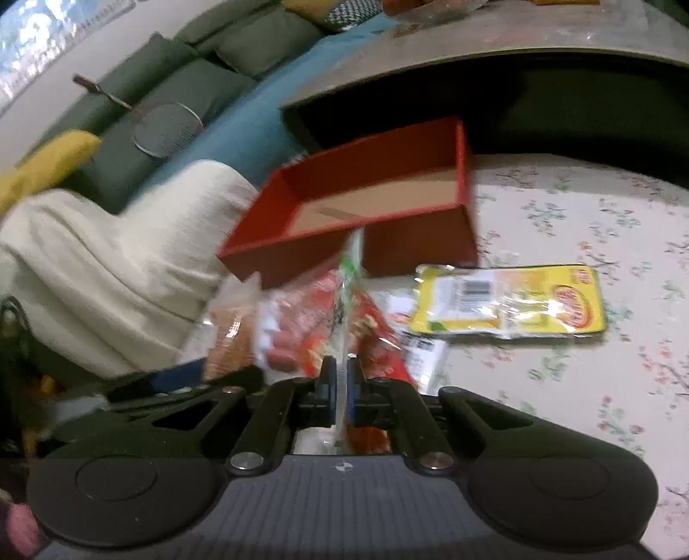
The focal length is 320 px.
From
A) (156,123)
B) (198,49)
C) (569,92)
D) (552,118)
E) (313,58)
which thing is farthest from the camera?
(198,49)

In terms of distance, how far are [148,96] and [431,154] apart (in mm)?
999

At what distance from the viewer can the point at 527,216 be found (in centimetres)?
26.6

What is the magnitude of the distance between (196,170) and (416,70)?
33.0 centimetres

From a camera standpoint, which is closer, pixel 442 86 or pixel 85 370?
pixel 442 86

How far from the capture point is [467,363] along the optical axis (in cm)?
21.8

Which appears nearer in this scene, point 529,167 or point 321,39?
point 529,167

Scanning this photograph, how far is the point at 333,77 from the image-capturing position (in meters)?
0.404

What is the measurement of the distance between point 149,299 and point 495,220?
40.8cm

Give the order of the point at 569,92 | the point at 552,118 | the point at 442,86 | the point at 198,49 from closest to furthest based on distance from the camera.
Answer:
the point at 569,92 < the point at 552,118 < the point at 442,86 < the point at 198,49

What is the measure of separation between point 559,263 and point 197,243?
409 mm

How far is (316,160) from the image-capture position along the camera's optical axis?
16.82 inches

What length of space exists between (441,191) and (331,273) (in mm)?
171

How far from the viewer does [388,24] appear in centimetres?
62.8

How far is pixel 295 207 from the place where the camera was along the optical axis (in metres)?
0.483

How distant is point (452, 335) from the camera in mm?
227

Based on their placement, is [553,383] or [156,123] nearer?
[553,383]

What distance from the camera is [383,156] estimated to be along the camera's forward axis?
390 mm

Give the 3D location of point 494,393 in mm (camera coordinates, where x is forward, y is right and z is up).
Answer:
(195, 103, -70)

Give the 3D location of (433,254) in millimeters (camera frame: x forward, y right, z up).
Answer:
(261, 75, 31)

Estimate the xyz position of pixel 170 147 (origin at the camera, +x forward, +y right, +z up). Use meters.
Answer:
(0.760, -0.496, 0.413)

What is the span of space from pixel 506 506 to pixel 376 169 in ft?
1.381

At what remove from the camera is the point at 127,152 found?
71.4 centimetres
